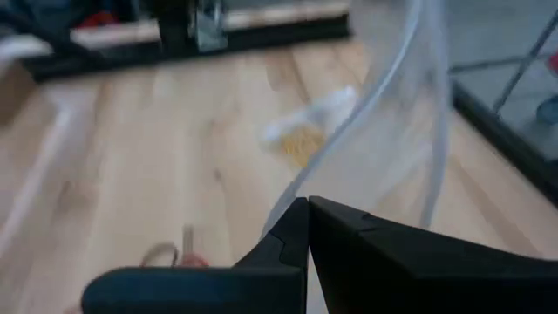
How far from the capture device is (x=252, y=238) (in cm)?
26.3

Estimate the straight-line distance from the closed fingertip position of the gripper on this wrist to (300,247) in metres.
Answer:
0.042

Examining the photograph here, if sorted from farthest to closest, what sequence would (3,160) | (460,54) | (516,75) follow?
(460,54)
(516,75)
(3,160)

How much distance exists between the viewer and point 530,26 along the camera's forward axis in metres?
2.113

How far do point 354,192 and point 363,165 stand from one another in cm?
4.1

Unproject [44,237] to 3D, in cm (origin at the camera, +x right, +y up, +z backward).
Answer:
(-22.9, -7.6, -27.0)

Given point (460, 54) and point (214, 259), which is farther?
point (460, 54)

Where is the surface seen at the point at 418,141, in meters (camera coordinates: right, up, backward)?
(0.172, 0.021, -0.350)

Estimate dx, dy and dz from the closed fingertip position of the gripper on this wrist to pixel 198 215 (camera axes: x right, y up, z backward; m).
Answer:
(-0.092, -0.039, -0.172)

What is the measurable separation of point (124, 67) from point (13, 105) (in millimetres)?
159

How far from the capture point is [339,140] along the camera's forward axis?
0.349 meters

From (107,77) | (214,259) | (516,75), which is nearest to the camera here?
(214,259)

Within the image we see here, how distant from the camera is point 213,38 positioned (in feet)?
1.585

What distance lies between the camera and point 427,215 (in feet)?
0.903

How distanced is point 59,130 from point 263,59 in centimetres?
31.9

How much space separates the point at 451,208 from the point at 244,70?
35.3cm

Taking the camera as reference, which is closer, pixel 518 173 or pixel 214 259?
pixel 214 259

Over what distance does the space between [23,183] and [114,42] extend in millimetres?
322

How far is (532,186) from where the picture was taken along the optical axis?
0.953ft

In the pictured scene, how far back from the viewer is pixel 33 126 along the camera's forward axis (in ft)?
1.264

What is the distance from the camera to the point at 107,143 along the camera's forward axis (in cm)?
35.7

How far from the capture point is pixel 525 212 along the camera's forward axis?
0.889 ft

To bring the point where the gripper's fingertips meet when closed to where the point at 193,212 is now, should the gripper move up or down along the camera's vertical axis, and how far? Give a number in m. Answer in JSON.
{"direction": "down", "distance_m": 0.036}

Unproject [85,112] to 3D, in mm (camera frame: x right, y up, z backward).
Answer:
(-280, 66, -403)

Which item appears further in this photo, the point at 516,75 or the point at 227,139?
the point at 516,75

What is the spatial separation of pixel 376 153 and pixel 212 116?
220mm

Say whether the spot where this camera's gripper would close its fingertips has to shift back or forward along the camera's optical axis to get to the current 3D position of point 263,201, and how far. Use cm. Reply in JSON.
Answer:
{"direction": "forward", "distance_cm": 18.2}
